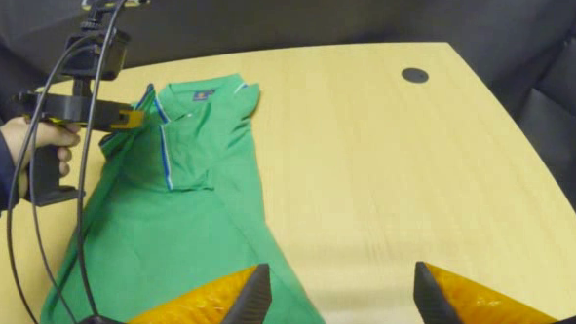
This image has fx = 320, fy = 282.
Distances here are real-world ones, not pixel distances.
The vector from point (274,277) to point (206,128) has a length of 28.8 cm.
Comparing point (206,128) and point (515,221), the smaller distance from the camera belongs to point (515,221).
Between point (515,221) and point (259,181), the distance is 32.8 cm.
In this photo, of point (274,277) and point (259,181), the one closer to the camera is point (274,277).
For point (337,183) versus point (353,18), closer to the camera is point (337,183).
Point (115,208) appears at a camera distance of 38.4 cm.
